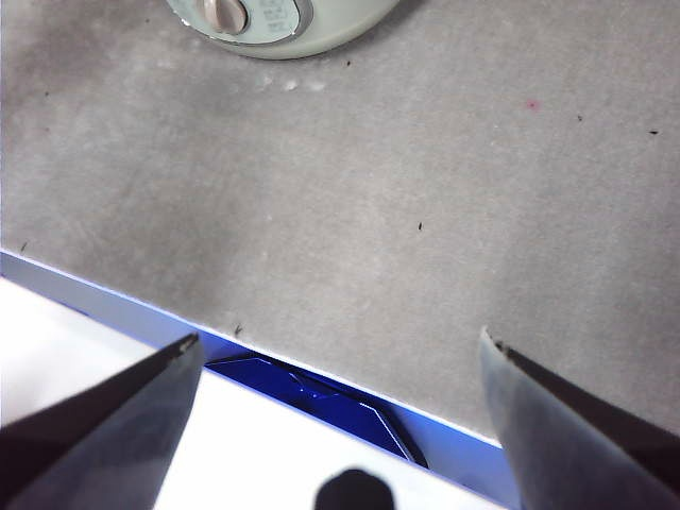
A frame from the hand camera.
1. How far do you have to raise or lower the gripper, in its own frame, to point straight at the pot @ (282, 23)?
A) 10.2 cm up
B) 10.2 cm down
A) 10.2 cm up
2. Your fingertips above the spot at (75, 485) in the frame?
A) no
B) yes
B) yes
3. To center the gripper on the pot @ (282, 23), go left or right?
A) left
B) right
A) left
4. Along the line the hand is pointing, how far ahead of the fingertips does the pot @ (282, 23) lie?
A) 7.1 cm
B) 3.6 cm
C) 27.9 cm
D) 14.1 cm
C) 27.9 cm
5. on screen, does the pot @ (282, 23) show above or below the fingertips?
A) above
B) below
A) above
